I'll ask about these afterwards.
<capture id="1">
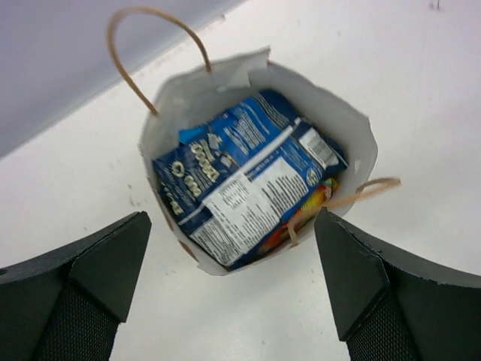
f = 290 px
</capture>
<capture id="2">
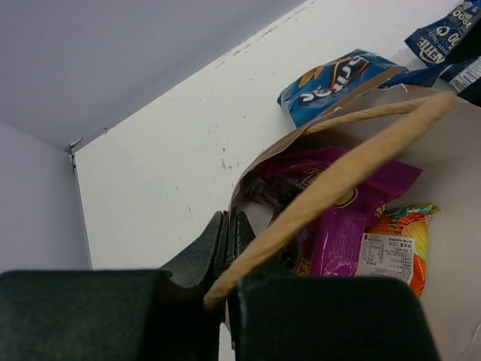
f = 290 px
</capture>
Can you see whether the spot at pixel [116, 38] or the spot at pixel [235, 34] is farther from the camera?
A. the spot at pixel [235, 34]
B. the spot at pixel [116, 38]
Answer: A.
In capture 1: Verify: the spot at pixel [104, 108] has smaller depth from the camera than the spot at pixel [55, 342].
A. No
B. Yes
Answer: A.
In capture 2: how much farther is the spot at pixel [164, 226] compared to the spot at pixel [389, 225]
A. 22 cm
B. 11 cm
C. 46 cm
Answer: A.
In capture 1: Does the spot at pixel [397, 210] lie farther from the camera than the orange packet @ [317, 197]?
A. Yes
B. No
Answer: A.
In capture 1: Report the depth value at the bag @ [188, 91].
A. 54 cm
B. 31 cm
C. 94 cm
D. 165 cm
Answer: B.
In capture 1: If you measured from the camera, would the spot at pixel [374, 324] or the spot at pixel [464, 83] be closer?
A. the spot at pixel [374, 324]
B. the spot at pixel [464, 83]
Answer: A.
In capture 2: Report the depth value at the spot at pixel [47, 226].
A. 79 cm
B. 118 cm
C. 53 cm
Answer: C.
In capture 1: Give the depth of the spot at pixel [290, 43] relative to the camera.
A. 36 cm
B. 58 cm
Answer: B.
